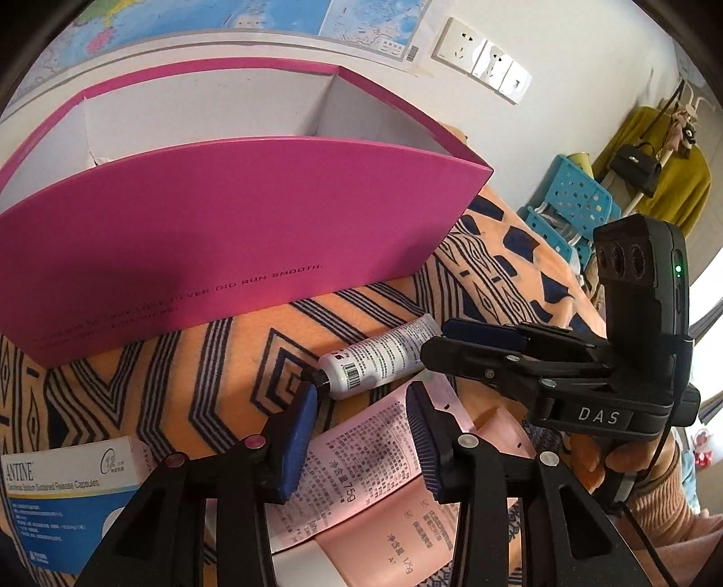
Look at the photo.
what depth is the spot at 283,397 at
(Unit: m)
~0.134 metres
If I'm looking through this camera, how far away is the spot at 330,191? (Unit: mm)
~106 millimetres
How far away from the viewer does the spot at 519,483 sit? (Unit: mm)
~60 millimetres
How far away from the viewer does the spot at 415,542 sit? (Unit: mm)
~86 millimetres
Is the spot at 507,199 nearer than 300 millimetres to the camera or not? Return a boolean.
False
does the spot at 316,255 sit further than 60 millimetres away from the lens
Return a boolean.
True
